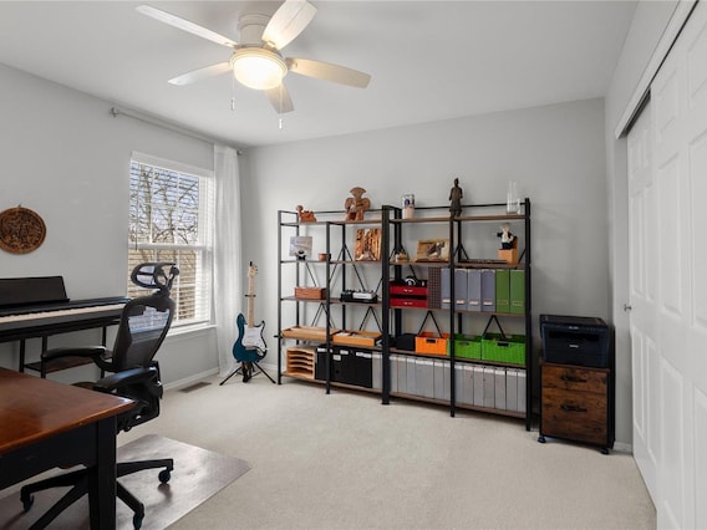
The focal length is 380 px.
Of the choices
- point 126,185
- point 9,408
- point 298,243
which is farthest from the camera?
point 298,243

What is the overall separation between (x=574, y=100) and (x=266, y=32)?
8.54 ft

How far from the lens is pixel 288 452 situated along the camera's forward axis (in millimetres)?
2555

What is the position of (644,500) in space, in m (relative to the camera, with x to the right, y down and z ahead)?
(1.56, 1.27, 2.00)

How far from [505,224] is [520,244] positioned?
0.25 meters

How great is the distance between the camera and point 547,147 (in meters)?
3.22

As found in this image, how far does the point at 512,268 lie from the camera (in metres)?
3.07

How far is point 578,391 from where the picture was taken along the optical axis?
8.53 ft

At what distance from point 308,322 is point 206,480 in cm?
220

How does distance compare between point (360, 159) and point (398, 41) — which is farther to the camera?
point (360, 159)

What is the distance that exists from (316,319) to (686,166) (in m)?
3.47

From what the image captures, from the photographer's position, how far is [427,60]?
98.7 inches

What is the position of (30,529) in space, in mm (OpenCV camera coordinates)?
(-1359, 1114, 1598)

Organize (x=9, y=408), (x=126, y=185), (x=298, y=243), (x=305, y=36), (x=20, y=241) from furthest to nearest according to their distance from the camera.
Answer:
1. (x=298, y=243)
2. (x=126, y=185)
3. (x=20, y=241)
4. (x=305, y=36)
5. (x=9, y=408)

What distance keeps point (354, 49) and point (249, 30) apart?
2.21 ft

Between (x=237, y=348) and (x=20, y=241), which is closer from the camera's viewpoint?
(x=20, y=241)

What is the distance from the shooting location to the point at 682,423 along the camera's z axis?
1.39 meters

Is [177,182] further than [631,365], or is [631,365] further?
[177,182]

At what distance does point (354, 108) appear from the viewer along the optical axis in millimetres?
3350

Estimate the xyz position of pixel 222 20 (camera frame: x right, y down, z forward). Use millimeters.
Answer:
(-735, -1368, 2118)

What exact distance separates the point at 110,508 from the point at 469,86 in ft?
10.6

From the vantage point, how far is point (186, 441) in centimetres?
269

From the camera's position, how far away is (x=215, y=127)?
3.90 metres
